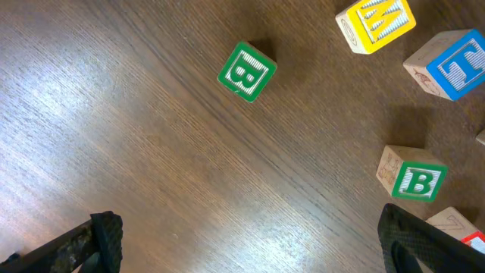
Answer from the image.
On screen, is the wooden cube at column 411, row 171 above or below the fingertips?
above
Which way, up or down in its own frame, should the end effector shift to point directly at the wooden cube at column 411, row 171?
down
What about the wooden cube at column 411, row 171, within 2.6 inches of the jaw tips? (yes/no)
no
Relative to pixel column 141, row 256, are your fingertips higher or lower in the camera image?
higher
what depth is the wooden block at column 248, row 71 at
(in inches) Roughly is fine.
6
